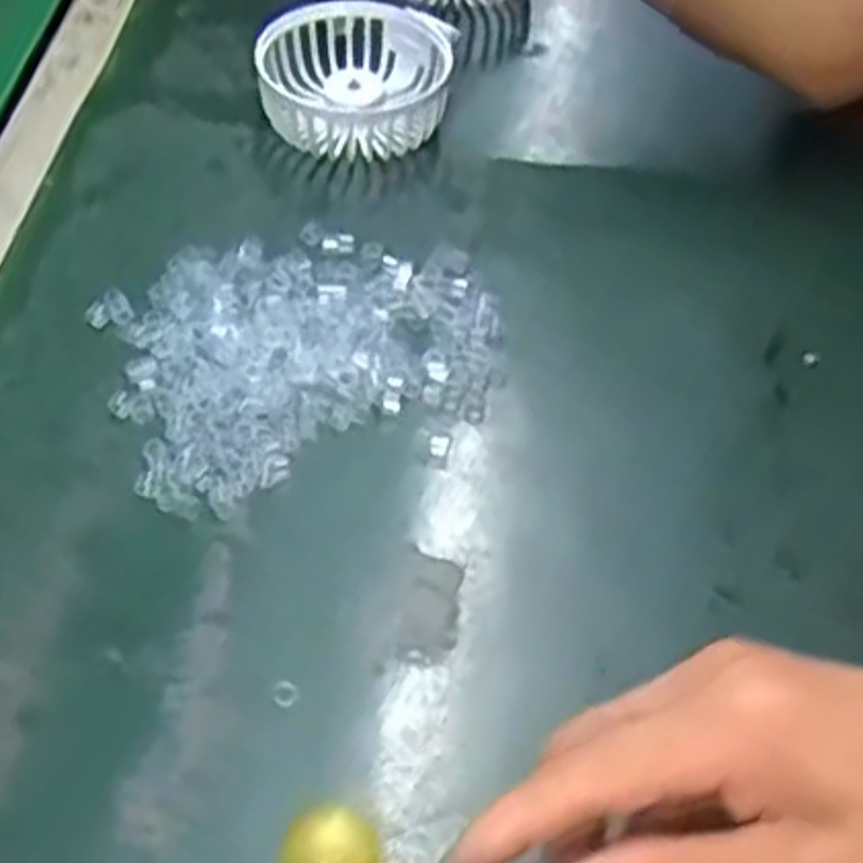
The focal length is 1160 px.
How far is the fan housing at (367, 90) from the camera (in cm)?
54.2
